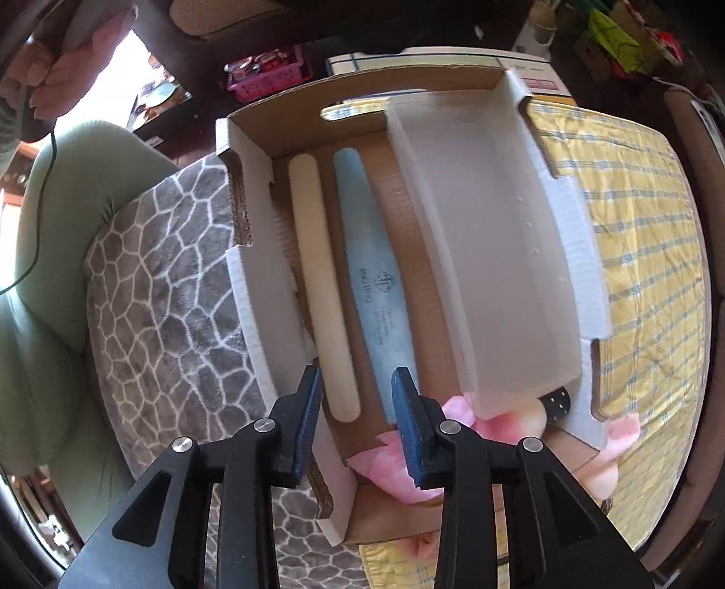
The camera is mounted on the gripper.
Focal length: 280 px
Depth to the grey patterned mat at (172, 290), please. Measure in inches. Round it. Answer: About 7 in
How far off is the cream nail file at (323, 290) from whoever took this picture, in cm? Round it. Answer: About 17 cm
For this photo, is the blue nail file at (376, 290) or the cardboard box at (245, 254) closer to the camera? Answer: The cardboard box
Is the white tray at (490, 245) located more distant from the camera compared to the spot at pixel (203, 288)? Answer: No
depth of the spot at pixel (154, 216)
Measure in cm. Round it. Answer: About 19 cm
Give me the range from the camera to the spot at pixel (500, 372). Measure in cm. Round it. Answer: About 13 cm
